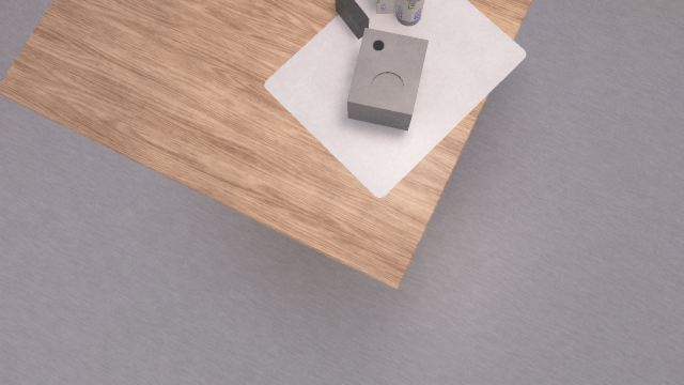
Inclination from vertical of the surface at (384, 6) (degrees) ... 0 degrees
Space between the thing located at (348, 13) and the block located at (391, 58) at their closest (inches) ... 0.8 inches
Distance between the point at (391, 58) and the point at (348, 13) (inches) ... 4.5 inches
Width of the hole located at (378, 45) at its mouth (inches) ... 0.7 inches
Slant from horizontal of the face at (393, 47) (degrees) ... 0 degrees
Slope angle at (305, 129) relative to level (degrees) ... 1 degree
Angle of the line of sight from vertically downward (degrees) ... 12 degrees
